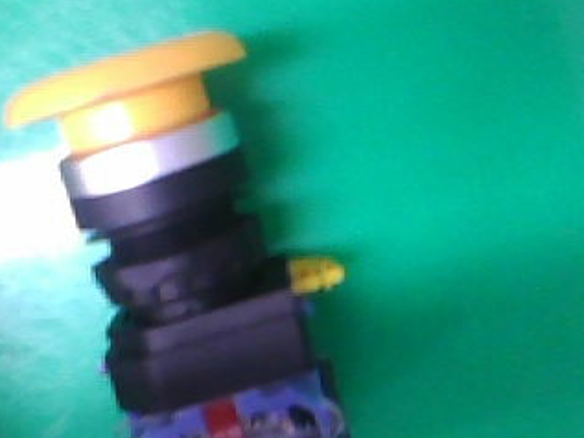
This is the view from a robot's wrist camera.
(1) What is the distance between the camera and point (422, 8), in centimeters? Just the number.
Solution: 16.7
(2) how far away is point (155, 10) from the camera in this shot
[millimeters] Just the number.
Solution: 162
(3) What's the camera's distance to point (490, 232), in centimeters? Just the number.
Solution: 16.8
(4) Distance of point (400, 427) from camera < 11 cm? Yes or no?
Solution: no
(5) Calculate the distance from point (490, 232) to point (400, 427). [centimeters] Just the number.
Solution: 4.0
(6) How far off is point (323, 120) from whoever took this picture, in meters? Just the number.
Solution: 0.166
